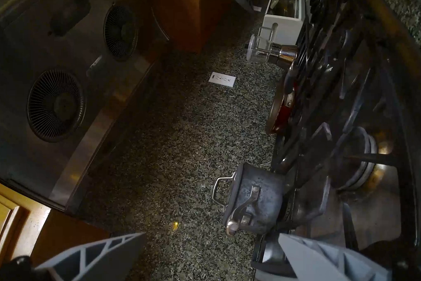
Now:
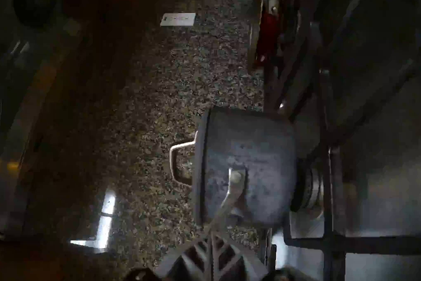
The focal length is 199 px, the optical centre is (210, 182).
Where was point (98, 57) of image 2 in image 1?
[160, 94]
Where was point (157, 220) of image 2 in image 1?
[187, 219]
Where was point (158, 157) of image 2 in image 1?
[195, 177]
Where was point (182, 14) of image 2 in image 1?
[226, 76]
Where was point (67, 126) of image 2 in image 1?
[130, 141]
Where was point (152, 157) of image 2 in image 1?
[190, 176]
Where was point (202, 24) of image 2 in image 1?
[239, 87]
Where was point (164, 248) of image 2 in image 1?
[189, 239]
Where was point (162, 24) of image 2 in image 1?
[210, 80]
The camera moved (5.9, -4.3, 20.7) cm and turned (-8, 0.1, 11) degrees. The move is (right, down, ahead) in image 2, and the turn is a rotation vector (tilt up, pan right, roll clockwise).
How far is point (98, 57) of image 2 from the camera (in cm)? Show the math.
Match in image 1: (160, 94)
Lens distortion: too large to triangulate
Depth by eye: about 56.5 cm
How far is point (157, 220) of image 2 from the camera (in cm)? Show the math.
Match in image 1: (187, 219)
Lens distortion: small
Without the rotation = (187, 219) rotated by (8, -0.1, -11) degrees = (192, 195)
Shift in x = 192 - 157 = 35 px
Pixels from centre = 192 - 210 = -18 px
Depth = (focal length * move right - pixels from centre * move ahead) / shift = (199 * 5.9 - (-18) * 20.7) / 35 = (1174.1 - (-372.6)) / 35 = 1546.7 / 35 = 44.2 cm
